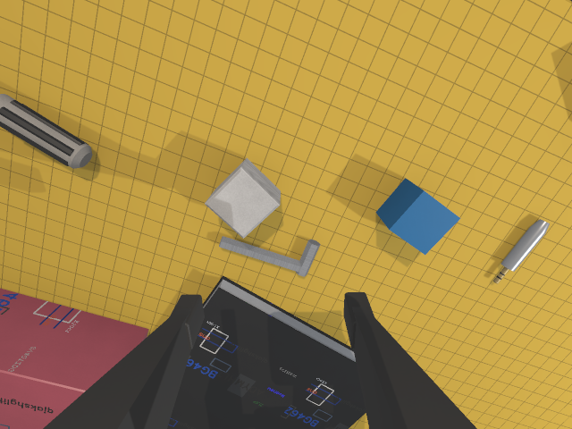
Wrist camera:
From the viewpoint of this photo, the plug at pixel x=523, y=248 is 214 mm away.
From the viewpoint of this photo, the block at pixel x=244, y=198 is 177 mm away.
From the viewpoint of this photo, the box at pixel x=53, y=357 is 202 mm away.
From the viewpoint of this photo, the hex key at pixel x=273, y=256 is 217 mm away.
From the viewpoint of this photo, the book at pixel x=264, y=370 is 243 mm away.
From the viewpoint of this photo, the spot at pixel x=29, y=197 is 209 mm away.
